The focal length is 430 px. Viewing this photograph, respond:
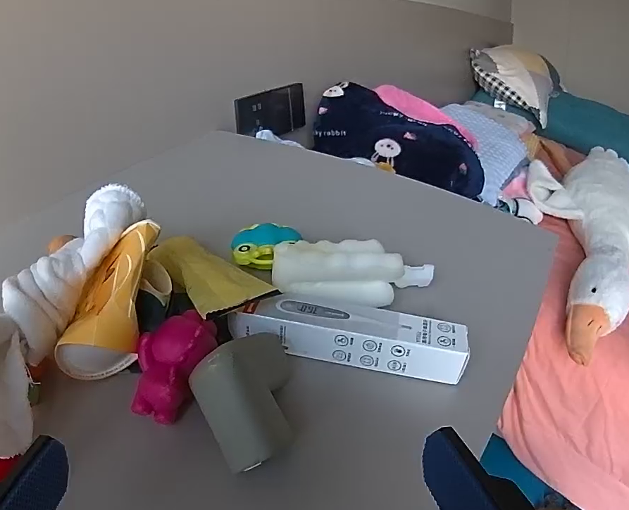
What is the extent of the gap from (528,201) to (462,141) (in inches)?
15.18

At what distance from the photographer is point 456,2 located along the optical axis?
135.7 centimetres

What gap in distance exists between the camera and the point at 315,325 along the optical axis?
24.5 cm

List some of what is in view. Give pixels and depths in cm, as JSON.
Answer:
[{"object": "grey cylinder", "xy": [244, 409], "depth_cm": 18.6}, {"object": "white goose plush", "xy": [603, 235], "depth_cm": 81.7}, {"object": "white box", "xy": [356, 337], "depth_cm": 24.2}, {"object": "pink toy", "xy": [169, 363], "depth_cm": 21.0}, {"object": "yellow wrapper", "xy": [208, 273], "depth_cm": 26.0}]

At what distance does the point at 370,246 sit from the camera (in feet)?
0.940

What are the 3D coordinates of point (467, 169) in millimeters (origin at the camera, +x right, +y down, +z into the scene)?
(238, -135, 635)

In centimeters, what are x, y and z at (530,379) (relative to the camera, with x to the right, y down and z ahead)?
(44.2, 22.9, 76.7)

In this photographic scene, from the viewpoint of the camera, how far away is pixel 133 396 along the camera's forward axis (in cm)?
22.5

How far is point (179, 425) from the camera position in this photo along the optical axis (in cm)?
21.2

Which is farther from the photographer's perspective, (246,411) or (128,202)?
(128,202)

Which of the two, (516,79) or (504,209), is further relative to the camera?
(516,79)

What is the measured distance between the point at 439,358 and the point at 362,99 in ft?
1.893

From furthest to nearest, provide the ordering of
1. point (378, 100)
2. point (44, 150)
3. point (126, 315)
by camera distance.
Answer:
point (378, 100) → point (44, 150) → point (126, 315)

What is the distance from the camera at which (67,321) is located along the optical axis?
0.730ft

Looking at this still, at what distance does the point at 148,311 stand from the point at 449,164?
526mm

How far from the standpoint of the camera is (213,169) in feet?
1.629

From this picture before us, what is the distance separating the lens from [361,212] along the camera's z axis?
0.411 meters

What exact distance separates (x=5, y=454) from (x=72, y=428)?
0.163ft
